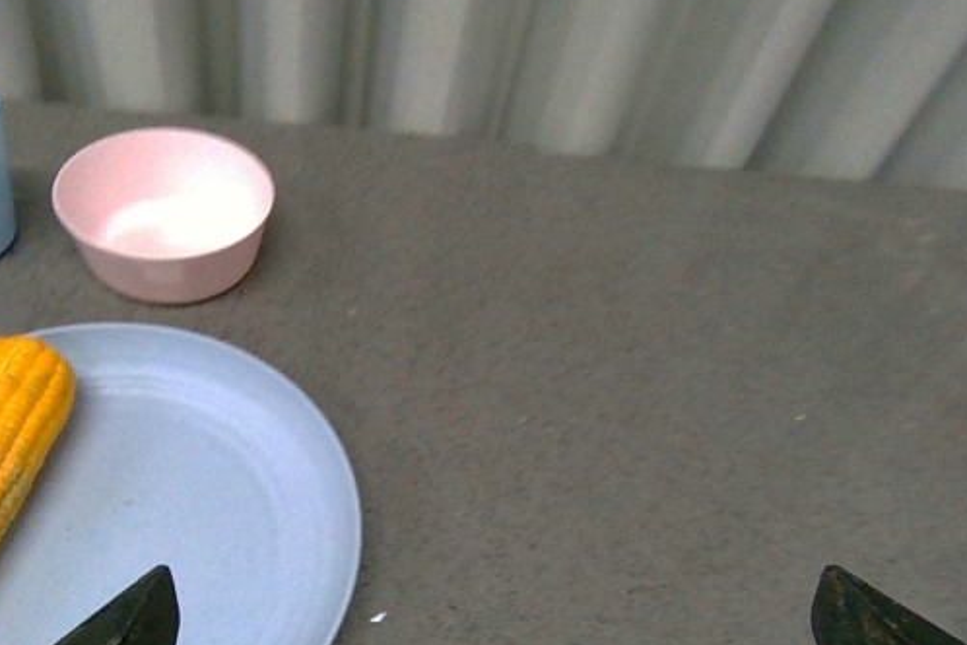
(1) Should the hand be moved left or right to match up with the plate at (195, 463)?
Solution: Left, as far as I can tell.
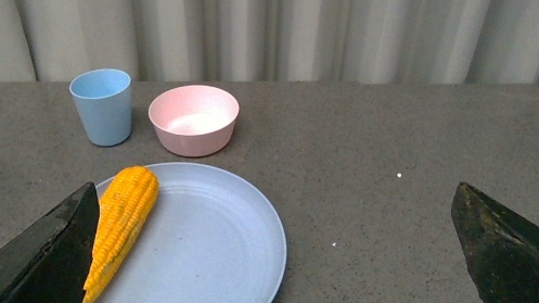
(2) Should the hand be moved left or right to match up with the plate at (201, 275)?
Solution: Left, as far as I can tell.
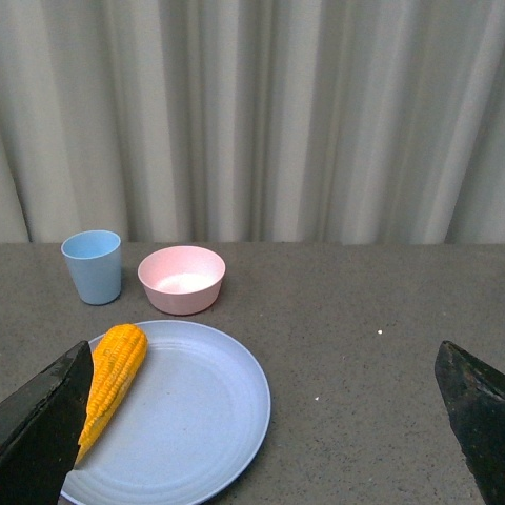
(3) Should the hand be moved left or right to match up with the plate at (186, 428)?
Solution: Left, as far as I can tell.
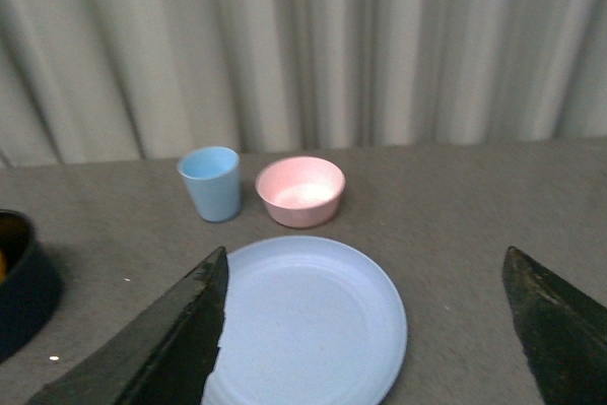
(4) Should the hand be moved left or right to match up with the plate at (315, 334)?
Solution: Left, as far as I can tell.
